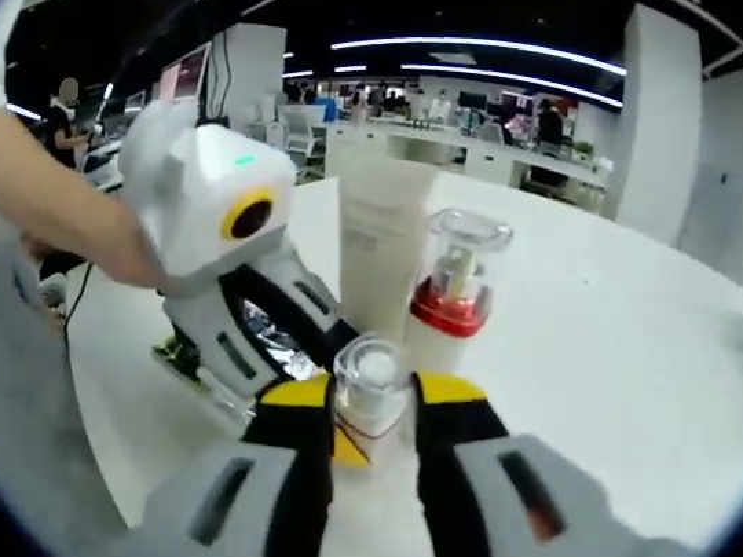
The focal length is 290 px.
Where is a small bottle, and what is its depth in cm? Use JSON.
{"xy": [450, 308], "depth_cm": 12.9}
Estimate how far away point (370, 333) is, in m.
0.179
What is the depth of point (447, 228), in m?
0.131
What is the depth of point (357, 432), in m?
0.119
